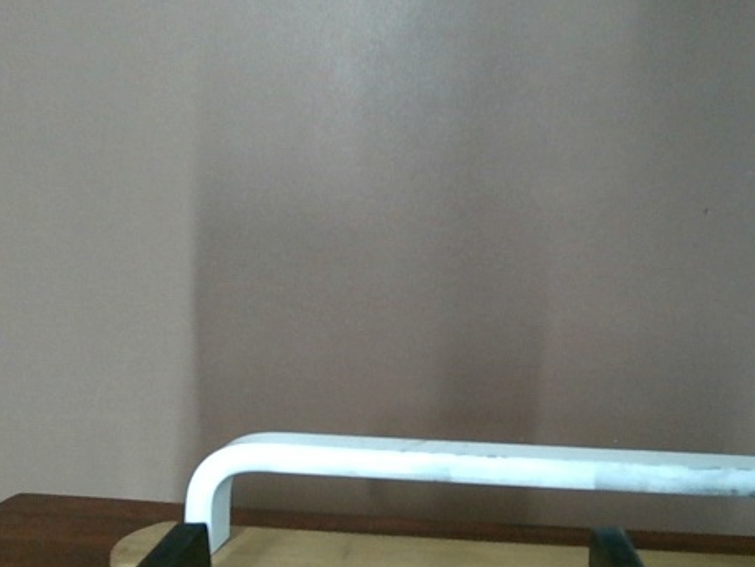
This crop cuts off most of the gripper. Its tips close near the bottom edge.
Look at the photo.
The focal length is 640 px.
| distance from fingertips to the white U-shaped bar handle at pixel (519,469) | 4.2cm |
